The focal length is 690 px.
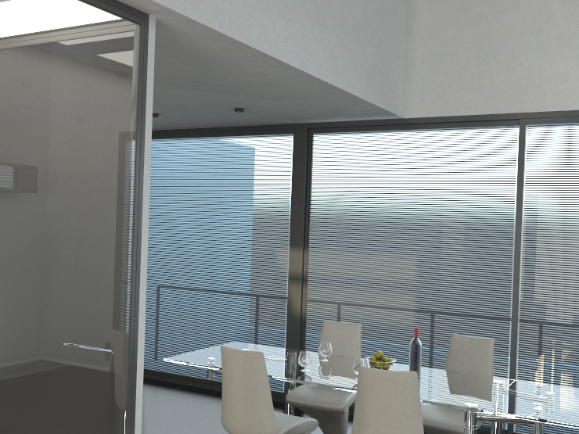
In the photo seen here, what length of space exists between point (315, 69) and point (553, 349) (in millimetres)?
2955

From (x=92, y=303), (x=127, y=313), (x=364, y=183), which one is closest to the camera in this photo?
(x=92, y=303)

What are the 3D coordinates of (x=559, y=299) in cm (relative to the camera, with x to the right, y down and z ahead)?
(213, 65, 556)

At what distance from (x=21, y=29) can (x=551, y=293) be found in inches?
176

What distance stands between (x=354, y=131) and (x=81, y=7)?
3.80 m

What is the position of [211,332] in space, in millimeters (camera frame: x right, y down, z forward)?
(-803, 1194, 7106)

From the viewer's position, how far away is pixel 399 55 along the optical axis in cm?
604

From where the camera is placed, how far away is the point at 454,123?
6.01 meters

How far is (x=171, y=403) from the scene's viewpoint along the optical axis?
6447 millimetres

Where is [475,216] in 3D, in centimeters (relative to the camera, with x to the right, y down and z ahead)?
(156, -1, 588)

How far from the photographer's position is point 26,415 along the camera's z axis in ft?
8.93

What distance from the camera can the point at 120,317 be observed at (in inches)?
126

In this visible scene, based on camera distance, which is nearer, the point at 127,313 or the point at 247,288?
the point at 127,313

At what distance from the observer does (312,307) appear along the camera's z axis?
21.5ft

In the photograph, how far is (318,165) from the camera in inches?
259

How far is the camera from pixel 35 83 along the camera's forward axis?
2.73 meters

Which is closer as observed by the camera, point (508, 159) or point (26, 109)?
point (26, 109)

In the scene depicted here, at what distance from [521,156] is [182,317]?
372 centimetres

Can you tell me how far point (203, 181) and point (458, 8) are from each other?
117 inches

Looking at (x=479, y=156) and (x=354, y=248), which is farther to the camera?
(x=354, y=248)

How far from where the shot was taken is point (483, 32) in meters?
5.90

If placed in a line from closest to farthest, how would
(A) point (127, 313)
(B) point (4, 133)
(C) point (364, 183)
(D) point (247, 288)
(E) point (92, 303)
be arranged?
1. (B) point (4, 133)
2. (E) point (92, 303)
3. (A) point (127, 313)
4. (C) point (364, 183)
5. (D) point (247, 288)

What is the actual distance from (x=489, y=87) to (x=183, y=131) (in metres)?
3.15
